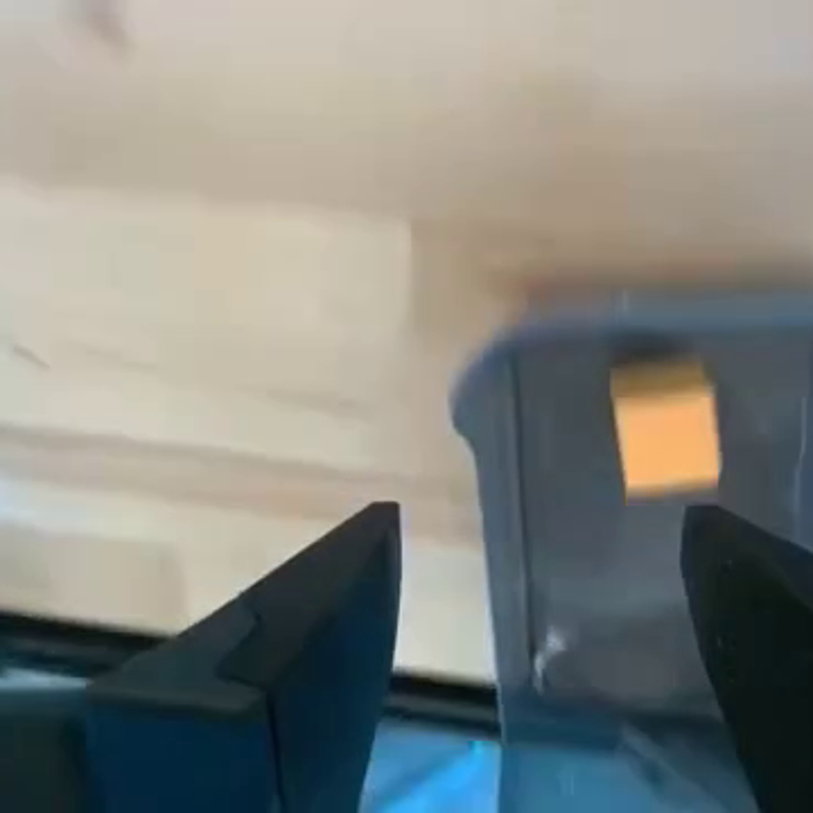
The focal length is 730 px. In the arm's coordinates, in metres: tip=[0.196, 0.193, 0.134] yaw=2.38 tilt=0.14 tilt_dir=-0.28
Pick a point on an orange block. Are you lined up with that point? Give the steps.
Orange block: pixel (667, 430)
Spot straight below the gripper: (567, 275)
Offset right in the image ≈ 0.033 m
Offset up in the image ≈ -0.039 m
Image right, in the arm's axes = (cos(yaw), sin(yaw)) = (cos(2.38), sin(2.38)) = (-0.724, 0.690)
Image up, in the arm's axes = (-sin(yaw), cos(yaw)) = (-0.690, -0.724)
Move = offset right * image right + offset up * image up = 0.033 * (-0.724, 0.690) + (-0.039) * (-0.690, -0.724) = (0.003, 0.051) m
New position = tip + move = (0.196, 0.193) + (0.003, 0.051) = (0.199, 0.244) m
Length of the move = sqrt(0.003^2 + 0.051^2) = 0.051 m
Lined up (within 0.02 m)? 0.051 >= 0.02, so no
